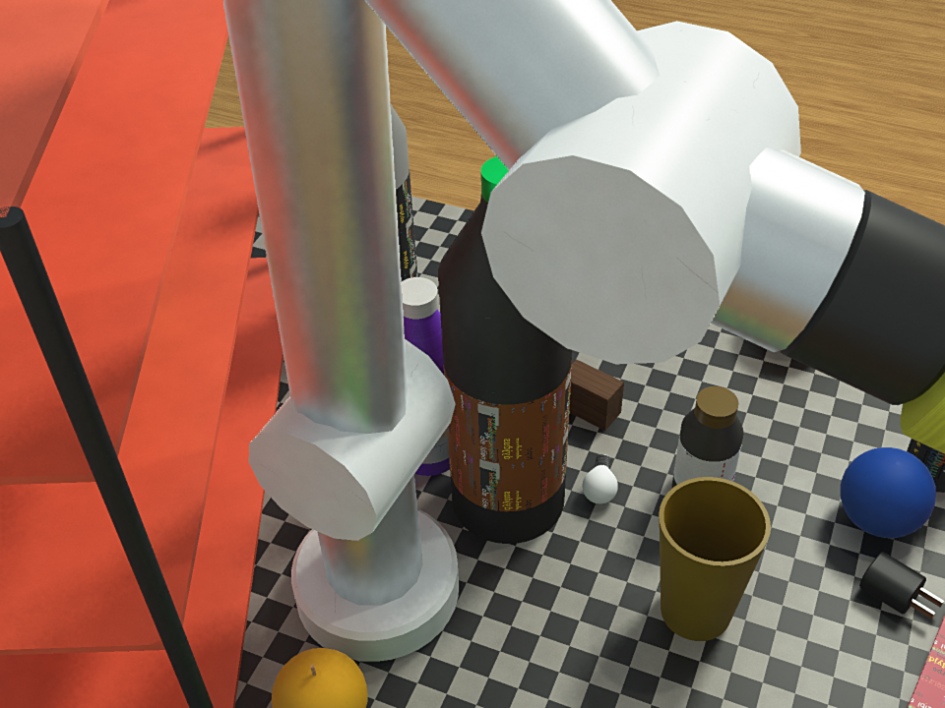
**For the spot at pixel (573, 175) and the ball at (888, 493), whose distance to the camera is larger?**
the ball at (888, 493)

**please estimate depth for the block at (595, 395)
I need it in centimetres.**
91.0 centimetres

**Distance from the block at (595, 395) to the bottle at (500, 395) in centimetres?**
19.0 centimetres

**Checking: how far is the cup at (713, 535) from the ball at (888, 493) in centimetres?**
13.3 centimetres

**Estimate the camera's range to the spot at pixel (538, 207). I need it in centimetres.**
39.2 centimetres

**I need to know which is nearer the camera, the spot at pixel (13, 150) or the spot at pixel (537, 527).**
the spot at pixel (13, 150)

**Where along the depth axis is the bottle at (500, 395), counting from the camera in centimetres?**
73.8 centimetres

